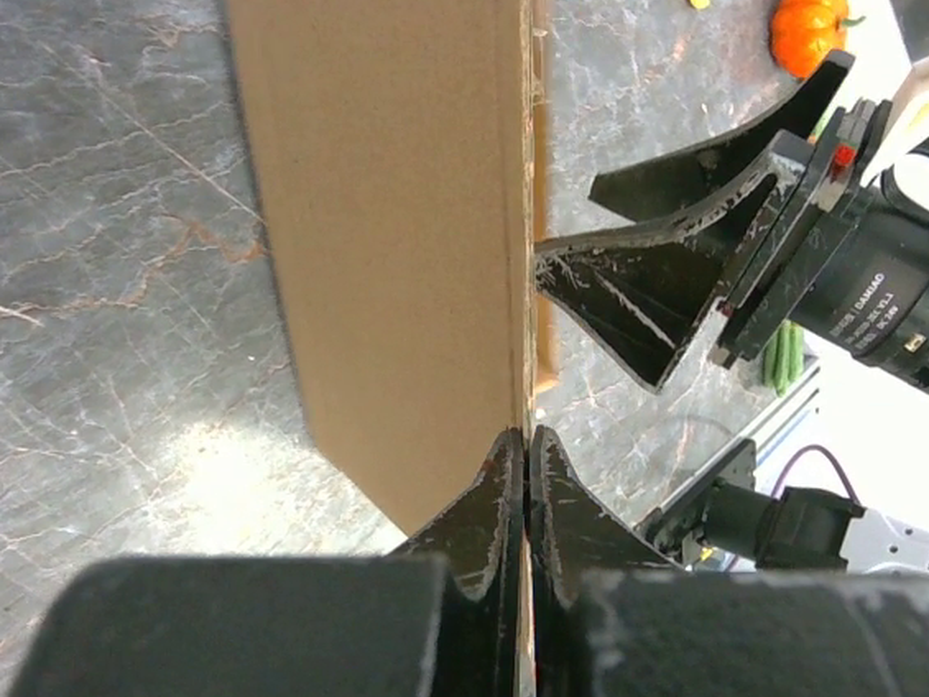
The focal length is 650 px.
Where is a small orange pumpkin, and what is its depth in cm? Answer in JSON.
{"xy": [809, 23], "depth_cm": 55.3}
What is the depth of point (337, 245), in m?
0.220
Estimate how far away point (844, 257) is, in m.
0.214
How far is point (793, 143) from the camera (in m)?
0.179
